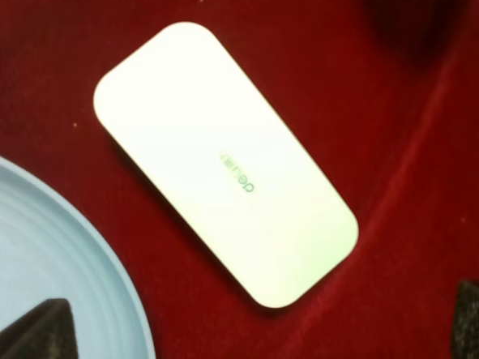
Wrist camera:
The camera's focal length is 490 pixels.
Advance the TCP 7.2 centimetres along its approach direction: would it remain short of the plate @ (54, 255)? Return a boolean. true
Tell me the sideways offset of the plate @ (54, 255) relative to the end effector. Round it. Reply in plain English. The sideways correction needed to align the end effector with the plate @ (54, 255) is 9 centimetres to the left.
